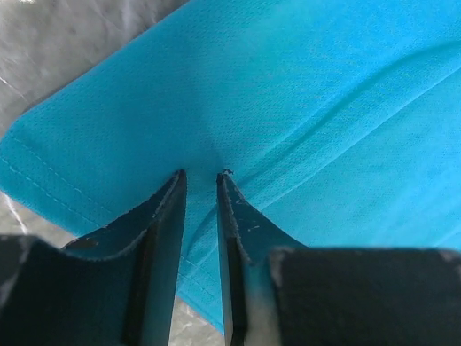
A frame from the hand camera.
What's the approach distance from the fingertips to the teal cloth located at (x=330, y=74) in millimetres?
~34 mm.

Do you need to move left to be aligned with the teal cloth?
No.

